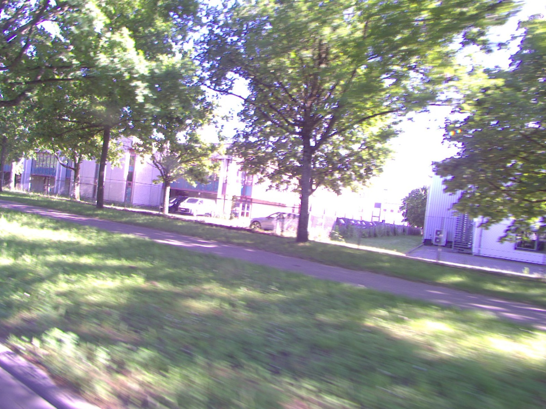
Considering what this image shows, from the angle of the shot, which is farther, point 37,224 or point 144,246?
point 37,224

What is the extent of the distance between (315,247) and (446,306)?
6028 millimetres

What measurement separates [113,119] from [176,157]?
4.87 m

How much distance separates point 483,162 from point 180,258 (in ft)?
37.2

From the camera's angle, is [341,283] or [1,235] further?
[1,235]

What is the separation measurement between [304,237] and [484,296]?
236 inches

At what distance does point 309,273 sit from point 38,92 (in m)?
9.38

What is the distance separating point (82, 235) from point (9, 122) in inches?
855

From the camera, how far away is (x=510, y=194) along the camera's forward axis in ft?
48.7

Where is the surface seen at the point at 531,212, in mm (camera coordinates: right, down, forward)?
(9102, 300, 12478)

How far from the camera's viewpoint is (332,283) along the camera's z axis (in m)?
6.57

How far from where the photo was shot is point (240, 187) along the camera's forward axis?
38.4 m

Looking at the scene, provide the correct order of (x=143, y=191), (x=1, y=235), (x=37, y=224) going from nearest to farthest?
(x=1, y=235) → (x=37, y=224) → (x=143, y=191)

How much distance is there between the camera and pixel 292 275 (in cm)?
685

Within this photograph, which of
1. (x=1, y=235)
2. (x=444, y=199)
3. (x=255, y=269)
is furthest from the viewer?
(x=444, y=199)

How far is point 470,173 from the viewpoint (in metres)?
12.4

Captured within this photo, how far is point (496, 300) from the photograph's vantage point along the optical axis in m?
7.59

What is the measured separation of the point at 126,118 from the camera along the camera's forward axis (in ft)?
54.3

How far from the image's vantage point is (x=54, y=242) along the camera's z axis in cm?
759

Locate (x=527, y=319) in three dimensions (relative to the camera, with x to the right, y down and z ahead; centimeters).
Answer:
(445, 195, 615)

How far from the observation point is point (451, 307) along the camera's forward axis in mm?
5954

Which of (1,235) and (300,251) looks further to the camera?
(300,251)

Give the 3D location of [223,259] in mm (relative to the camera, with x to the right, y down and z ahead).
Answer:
(-1166, 1235, 7760)
